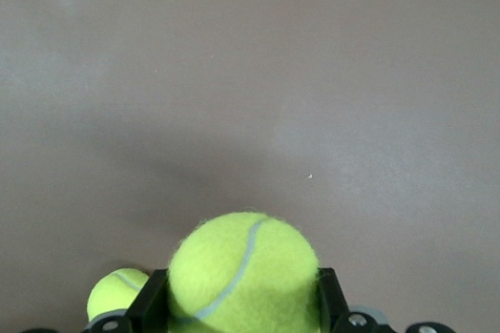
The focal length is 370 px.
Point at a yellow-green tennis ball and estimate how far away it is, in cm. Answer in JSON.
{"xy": [243, 321], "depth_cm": 12.2}
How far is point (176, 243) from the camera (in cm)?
41.0
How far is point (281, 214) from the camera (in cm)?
40.3
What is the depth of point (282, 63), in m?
0.41
